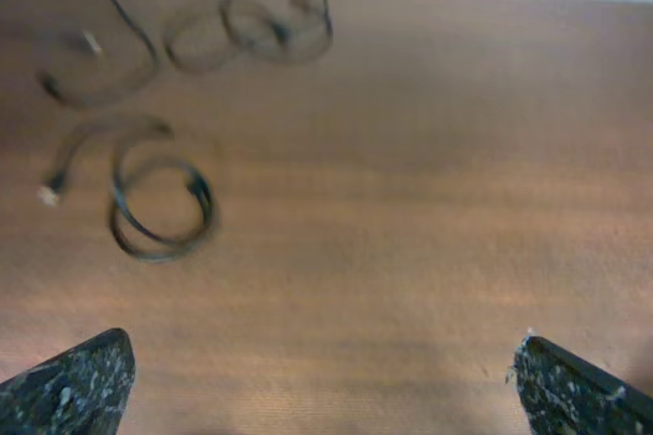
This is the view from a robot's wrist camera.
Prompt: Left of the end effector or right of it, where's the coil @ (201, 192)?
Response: Left.

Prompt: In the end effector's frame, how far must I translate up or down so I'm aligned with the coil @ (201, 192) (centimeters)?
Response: Down 11 centimeters.

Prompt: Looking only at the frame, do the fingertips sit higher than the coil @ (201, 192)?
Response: No.

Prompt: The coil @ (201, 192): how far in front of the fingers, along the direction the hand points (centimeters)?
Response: 35 centimeters.

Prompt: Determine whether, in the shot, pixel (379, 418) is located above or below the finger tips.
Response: Below.

